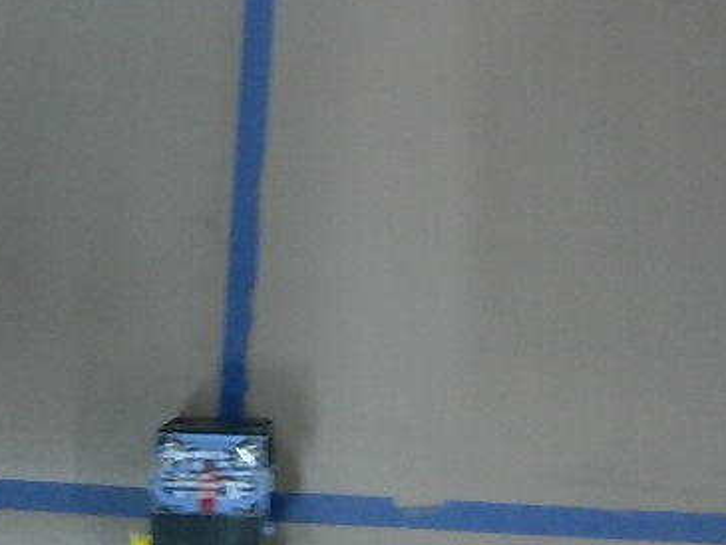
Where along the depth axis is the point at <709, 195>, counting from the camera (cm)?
Its depth is about 29.3 cm.
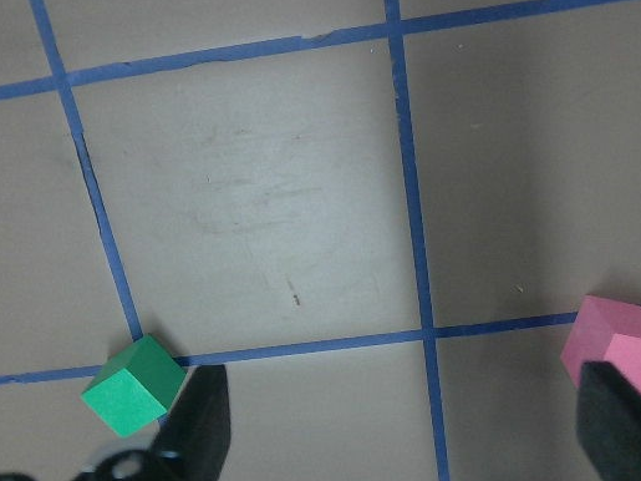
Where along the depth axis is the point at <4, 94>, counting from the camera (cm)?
Its depth is about 43.2 cm.
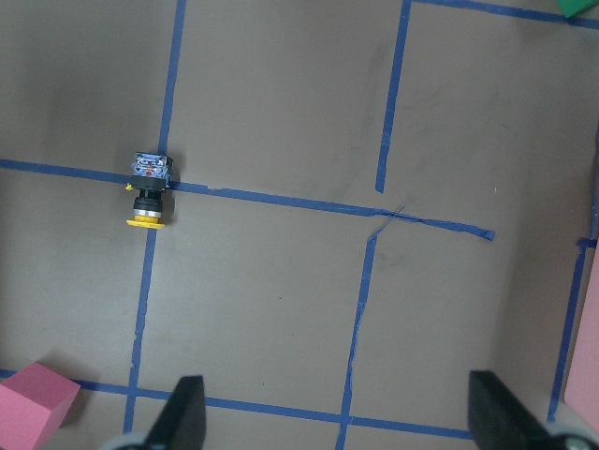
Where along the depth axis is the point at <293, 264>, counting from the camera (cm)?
Its depth is about 48.8 cm.
